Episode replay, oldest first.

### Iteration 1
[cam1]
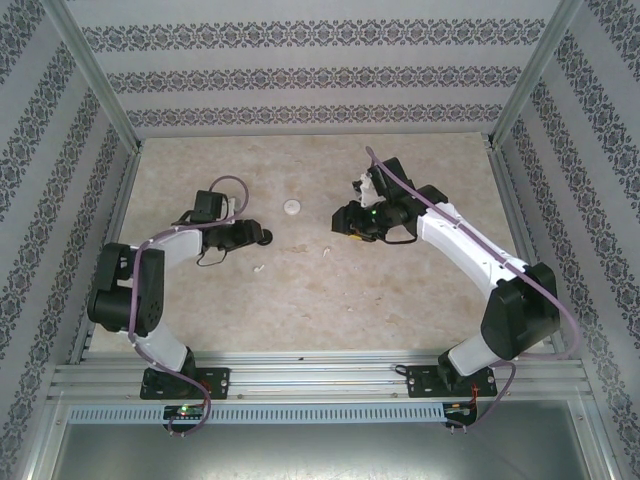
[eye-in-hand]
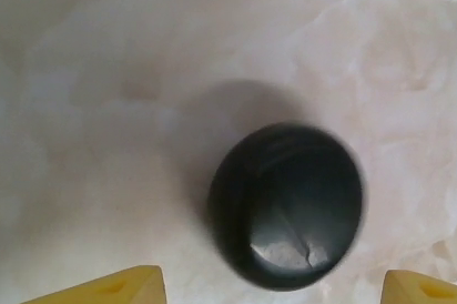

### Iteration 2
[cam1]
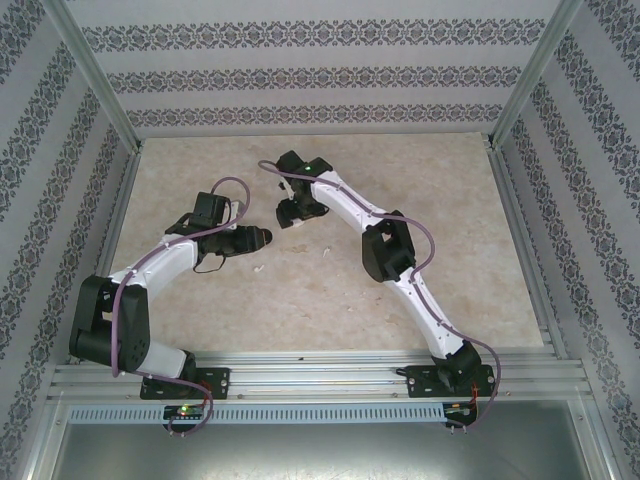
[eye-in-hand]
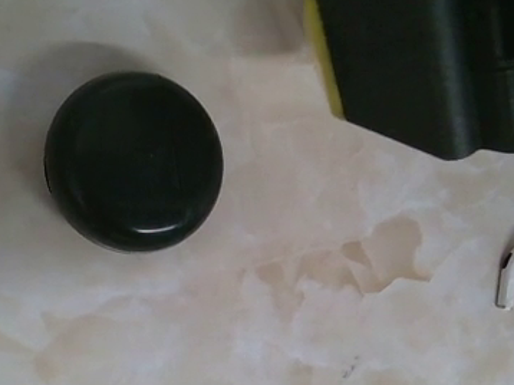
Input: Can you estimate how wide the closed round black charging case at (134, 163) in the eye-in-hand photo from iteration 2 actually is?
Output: About 4.9 cm.
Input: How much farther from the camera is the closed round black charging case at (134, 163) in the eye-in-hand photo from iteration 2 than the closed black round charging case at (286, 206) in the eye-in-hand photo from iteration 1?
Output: 2.8 cm.
